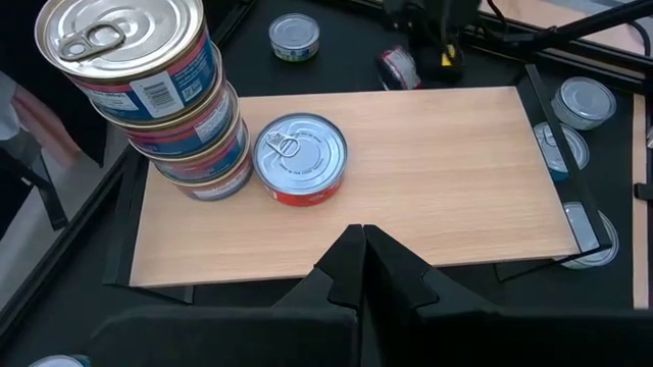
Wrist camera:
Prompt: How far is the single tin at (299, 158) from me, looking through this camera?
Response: 275 millimetres

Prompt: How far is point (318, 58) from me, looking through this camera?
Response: 579 millimetres

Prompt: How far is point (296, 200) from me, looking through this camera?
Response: 287 millimetres

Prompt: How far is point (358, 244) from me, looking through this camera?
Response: 89 millimetres

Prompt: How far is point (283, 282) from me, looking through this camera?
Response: 424 millimetres

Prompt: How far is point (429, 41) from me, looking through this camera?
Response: 431 millimetres

